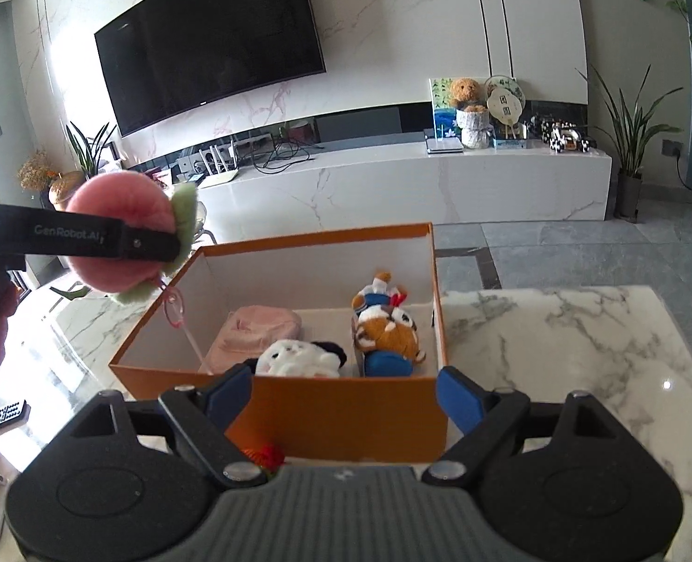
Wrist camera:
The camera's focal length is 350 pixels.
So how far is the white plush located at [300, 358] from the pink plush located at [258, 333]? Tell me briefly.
roughly 9.5 centimeters

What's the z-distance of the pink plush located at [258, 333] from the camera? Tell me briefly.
It's about 37.5 centimeters away.

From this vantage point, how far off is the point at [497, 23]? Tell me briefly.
Approximately 108.2 centimeters.

